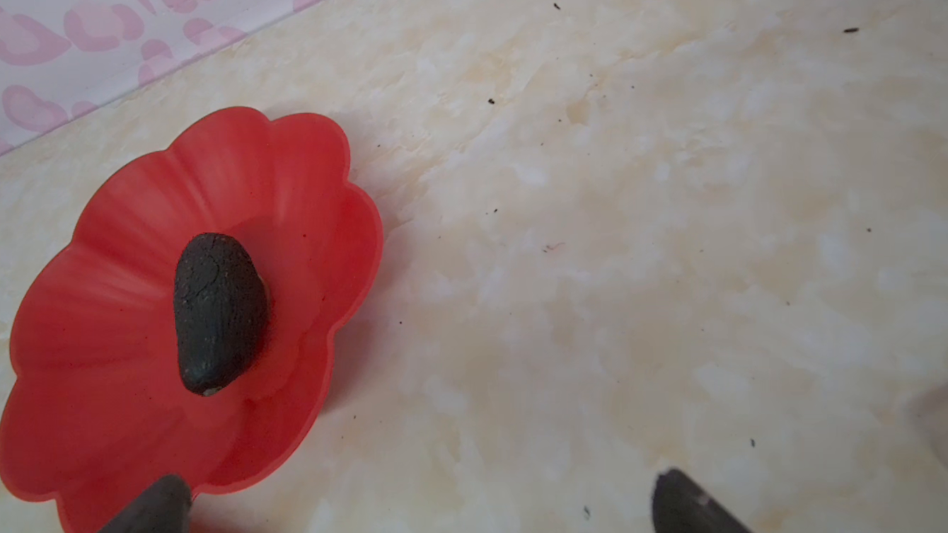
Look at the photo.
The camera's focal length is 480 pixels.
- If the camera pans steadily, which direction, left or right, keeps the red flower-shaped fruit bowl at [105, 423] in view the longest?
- Left.
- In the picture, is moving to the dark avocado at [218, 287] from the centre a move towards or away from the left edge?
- Towards.
